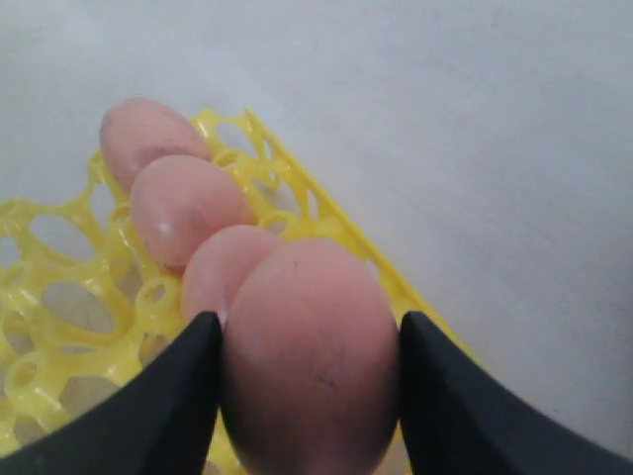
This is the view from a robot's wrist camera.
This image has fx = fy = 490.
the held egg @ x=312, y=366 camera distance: 93 millimetres
